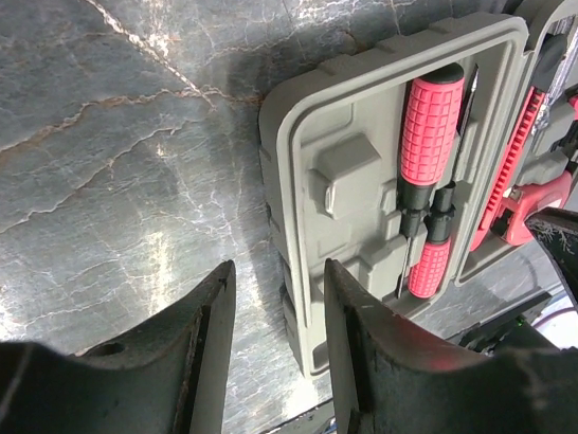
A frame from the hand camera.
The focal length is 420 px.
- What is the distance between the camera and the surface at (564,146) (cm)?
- 29.0 cm.
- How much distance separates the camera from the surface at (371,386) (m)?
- 0.070 m.
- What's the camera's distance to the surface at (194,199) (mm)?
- 162 mm.
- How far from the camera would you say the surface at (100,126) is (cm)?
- 12.6 cm.
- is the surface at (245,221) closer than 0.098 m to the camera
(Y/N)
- N.
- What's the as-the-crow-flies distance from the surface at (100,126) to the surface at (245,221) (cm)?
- 7.6 cm.
